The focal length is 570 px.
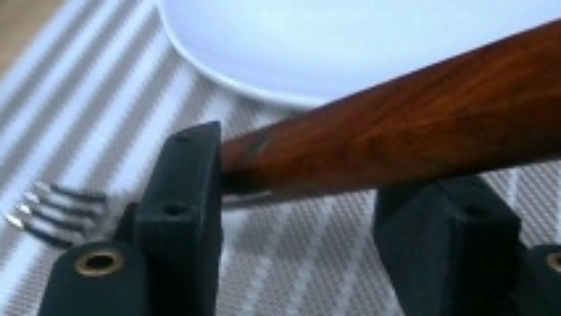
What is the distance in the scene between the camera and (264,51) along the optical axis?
8.76 inches

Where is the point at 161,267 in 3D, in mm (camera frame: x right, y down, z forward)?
(-16, 15, 76)

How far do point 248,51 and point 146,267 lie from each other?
0.528 feet

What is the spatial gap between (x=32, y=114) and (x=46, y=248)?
7.7 centimetres

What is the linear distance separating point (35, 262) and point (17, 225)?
2.1cm

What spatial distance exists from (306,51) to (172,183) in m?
0.15

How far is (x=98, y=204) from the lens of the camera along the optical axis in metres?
0.20

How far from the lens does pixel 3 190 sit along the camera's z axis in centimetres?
21.7

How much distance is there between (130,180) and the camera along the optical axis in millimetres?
205

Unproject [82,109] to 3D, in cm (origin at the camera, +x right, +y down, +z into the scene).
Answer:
(-8.4, -2.1, 23.8)

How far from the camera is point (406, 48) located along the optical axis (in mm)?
210

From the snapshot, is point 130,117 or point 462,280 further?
point 130,117

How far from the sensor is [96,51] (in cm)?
26.3

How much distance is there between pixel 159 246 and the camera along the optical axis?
0.07 meters

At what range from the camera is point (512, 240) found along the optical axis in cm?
7.5

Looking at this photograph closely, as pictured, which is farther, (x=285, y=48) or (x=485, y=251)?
(x=285, y=48)

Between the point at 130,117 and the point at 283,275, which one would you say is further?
the point at 130,117

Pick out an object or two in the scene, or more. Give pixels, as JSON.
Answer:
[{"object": "fork", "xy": [422, 114]}]
